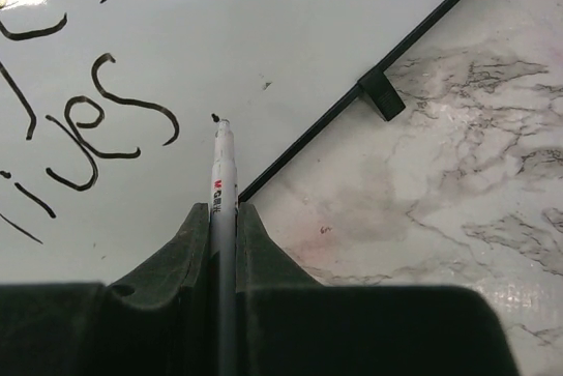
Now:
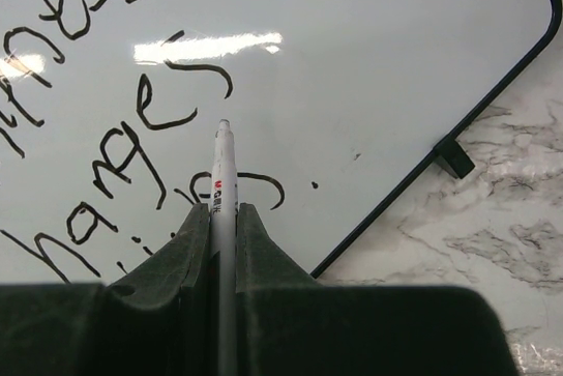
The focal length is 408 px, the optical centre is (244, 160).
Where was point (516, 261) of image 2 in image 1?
[550, 252]
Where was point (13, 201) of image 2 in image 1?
out of view
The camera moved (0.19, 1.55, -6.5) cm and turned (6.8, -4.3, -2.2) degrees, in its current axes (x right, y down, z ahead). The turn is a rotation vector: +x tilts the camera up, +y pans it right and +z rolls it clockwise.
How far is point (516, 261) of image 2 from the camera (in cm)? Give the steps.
Same point in image 1: (550, 252)
Lens distortion: small
Corrected for the turn = (550, 252) rotated by (-6.8, 4.3, 2.2) degrees = (609, 326)
Parallax in x = 609 - 516 = 93 px
Pixels from centre = 609 - 244 = 365 px
Depth = (focal length × move right - pixels from centre × move ahead) / parallax = (408 × 0.19 - 365 × (-6.5)) / 93 = (77.52 - (-2372.5)) / 93 = 2450.02 / 93 = 26.3 cm
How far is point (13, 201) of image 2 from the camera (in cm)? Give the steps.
Same point in image 1: out of view, so can't triangulate
Depth by eye ≈ 27.6 cm
